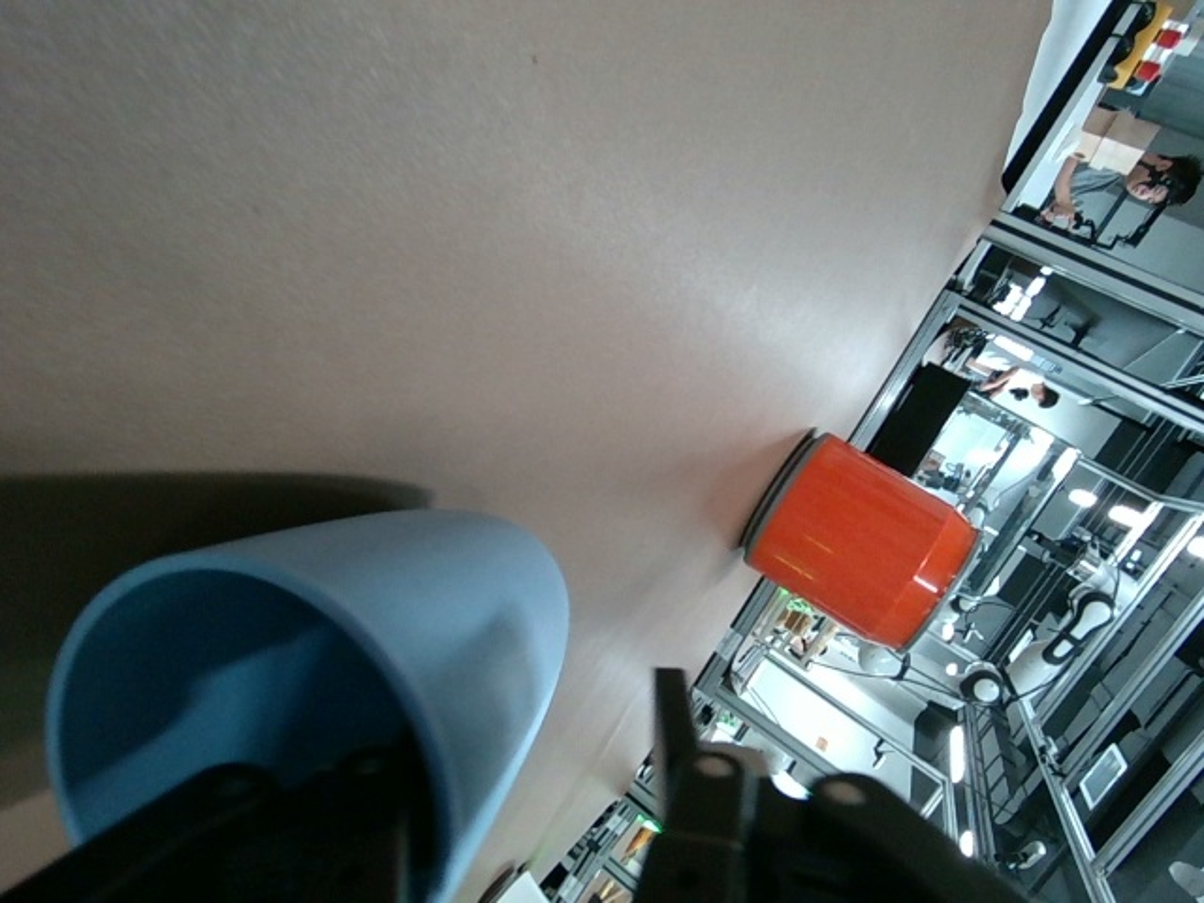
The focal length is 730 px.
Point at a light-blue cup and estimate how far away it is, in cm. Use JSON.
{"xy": [286, 649], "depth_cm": 17.6}
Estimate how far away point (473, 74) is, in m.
0.141
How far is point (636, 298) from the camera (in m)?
0.258
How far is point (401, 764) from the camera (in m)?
0.122
